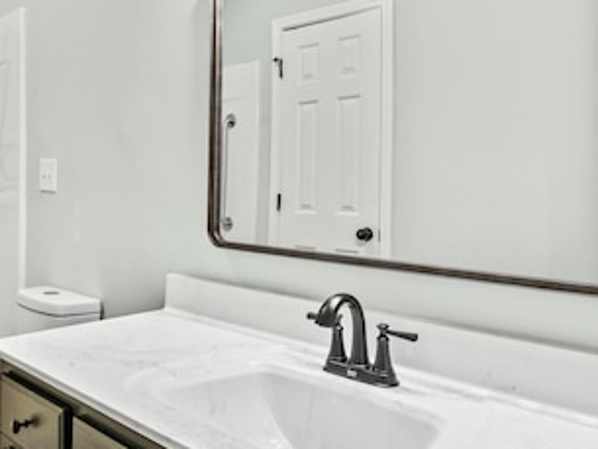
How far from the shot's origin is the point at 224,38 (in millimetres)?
1584

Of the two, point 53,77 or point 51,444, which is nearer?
point 51,444

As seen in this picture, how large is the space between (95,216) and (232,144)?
0.69 m

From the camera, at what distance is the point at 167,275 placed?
1.74 m

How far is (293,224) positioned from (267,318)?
0.74 ft

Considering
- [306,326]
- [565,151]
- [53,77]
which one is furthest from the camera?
[53,77]

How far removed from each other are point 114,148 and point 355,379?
113cm

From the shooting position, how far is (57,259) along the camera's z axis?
2177mm

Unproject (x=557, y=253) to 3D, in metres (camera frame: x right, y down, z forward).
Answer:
(0.41, 0.04, 1.11)

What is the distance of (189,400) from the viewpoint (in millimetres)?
1138

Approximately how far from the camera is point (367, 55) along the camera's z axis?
131 centimetres

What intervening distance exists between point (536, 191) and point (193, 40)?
0.98m

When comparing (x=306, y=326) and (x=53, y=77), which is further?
(x=53, y=77)

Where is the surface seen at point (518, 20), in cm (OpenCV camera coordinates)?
(37, -35, 112)

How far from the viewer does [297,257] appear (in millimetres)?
1468

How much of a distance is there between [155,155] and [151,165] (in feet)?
0.11

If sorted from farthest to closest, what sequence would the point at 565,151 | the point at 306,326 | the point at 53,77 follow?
1. the point at 53,77
2. the point at 306,326
3. the point at 565,151

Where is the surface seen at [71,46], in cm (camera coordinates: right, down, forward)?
(-80, -63, 209)

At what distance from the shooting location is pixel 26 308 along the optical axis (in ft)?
6.56

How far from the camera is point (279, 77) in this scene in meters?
1.48

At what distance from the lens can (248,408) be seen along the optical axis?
122 centimetres

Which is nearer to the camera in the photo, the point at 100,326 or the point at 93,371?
the point at 93,371

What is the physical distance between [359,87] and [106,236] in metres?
1.04
